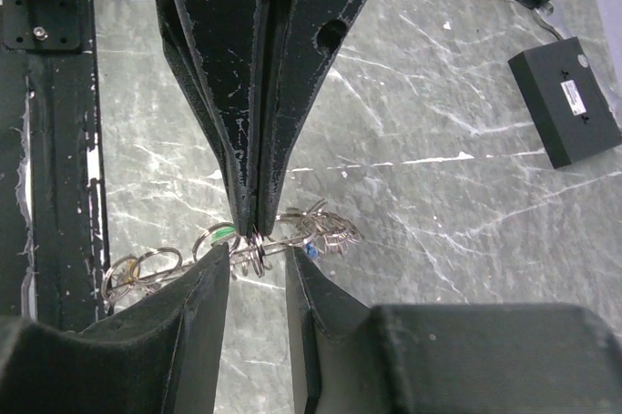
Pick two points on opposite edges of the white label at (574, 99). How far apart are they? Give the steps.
True size ≈ 4.7 cm
Endpoints: (567, 81), (580, 114)
Size in the image = √((580 - 567)² + (114 - 81)²) = 35 px
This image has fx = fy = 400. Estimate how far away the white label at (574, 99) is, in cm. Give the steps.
Distance = focal length × true size / size in the image = 400 × 4.7 / 35 = 53.7 cm
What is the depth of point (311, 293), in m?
0.10
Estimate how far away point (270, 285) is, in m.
0.41
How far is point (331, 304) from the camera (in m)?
0.09
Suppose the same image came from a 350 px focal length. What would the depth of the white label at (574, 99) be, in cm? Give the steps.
Distance = focal length × true size / size in the image = 350 × 4.7 / 35 = 47.0 cm
